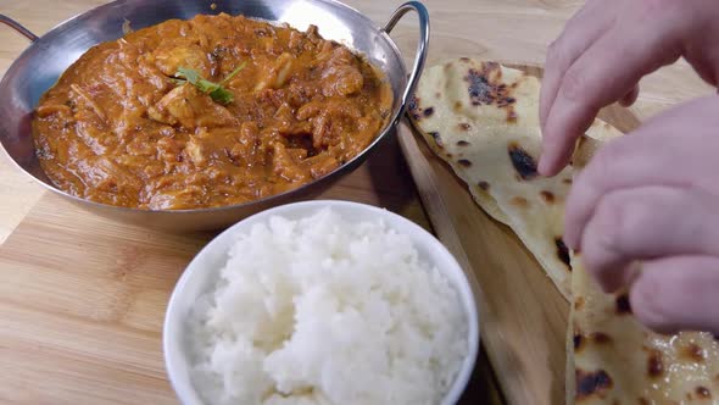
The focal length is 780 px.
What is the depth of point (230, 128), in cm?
41.0
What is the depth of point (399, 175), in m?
0.420
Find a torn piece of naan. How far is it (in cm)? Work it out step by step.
Location: (500, 150)
Edges: (444, 62), (568, 299)
Span in the image = sqrt((568 - 444)^2 + (299 - 62)^2) = 267 px
Physical span ≈ 13.9 cm
Distance from the camera = focal length * physical span / span in the image = 780 * 13.9 / 267 = 40.6 cm
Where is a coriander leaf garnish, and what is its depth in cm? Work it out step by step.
Location: (207, 84)
Edges: (174, 75), (233, 94)
Span in the image = sqrt((233 - 174)^2 + (94 - 75)^2) = 62 px
Physical span ≈ 3.3 cm
Distance from the camera = focal length * physical span / span in the image = 780 * 3.3 / 62 = 41.5 cm
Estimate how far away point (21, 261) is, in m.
0.375
